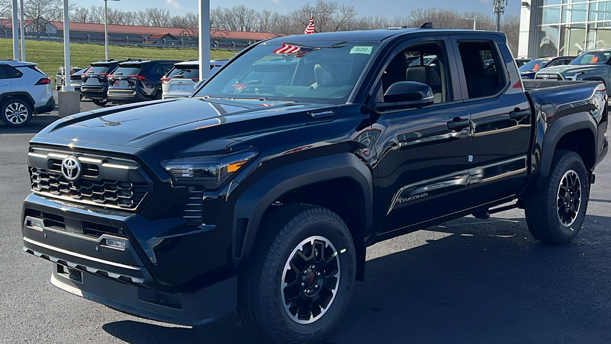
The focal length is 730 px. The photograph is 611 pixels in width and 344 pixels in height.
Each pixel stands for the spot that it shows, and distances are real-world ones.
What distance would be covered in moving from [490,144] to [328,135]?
6.04ft

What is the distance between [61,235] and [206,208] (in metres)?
0.96

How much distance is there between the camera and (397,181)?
4865 millimetres

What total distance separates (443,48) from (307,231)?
83.9 inches

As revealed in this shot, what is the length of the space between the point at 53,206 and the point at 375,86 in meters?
2.18

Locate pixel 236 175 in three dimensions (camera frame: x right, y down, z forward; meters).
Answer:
(-0.37, 0.02, 3.91)

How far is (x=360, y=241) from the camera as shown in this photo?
4.72 metres

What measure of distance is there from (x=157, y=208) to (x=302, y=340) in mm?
1177

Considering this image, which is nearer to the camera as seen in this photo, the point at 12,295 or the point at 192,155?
the point at 192,155

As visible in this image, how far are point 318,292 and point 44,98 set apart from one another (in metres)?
16.8

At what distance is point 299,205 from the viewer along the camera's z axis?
4.30 m

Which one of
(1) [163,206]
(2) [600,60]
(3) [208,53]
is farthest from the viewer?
(2) [600,60]

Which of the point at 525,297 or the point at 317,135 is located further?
the point at 525,297

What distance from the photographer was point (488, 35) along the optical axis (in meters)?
6.07

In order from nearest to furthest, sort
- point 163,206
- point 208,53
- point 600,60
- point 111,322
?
point 163,206, point 111,322, point 208,53, point 600,60

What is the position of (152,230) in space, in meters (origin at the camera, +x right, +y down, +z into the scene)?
(-0.80, 0.31, 3.80)

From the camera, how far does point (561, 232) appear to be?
659 centimetres

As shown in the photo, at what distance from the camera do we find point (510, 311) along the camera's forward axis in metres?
5.00

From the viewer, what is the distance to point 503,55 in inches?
241

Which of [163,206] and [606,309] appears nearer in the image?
[163,206]

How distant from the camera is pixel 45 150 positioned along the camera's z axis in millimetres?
4410

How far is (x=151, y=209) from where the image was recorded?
3839 millimetres

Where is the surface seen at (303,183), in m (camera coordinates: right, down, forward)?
(-0.01, 0.07, 4.21)
